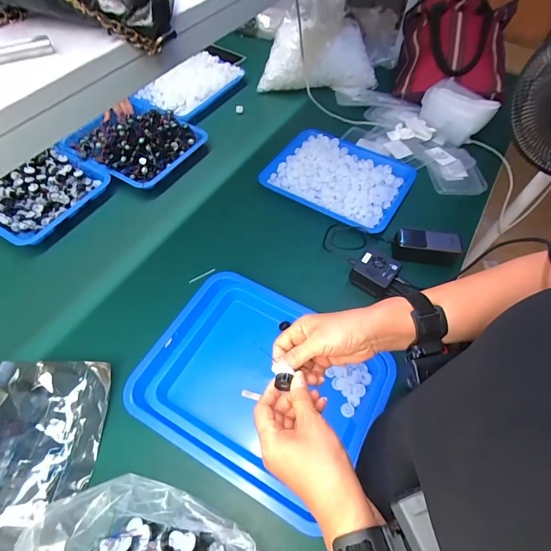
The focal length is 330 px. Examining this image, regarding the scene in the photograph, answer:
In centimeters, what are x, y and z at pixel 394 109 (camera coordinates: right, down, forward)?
(33.9, -47.3, 95.1)

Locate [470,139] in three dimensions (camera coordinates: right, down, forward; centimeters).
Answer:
(52.7, -36.8, 90.0)

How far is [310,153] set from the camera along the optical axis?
0.844 m

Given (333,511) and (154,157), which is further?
(154,157)

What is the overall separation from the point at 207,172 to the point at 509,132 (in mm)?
806

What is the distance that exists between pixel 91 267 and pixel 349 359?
2.204 ft

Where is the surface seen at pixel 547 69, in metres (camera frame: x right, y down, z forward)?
(0.550, -0.415, 0.673)

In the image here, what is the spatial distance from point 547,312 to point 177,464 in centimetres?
60.1

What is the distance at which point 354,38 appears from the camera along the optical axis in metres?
0.947

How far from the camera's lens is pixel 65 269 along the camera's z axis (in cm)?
76.0

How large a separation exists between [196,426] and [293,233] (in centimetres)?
49.1

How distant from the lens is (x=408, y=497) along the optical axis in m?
0.250

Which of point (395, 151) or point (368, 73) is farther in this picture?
point (368, 73)

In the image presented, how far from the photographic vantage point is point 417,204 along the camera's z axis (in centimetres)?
81.8

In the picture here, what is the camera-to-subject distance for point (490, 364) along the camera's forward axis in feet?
0.795

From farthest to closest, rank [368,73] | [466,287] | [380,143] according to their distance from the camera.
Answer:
[368,73], [380,143], [466,287]

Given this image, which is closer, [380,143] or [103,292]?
[103,292]

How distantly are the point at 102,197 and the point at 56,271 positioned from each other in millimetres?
201

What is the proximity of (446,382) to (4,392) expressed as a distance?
0.639 m

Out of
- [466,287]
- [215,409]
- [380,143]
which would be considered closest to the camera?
[466,287]

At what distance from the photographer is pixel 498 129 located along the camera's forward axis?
87.6 centimetres

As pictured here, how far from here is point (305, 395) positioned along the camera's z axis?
33.8 cm

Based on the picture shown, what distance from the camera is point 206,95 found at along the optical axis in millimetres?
964
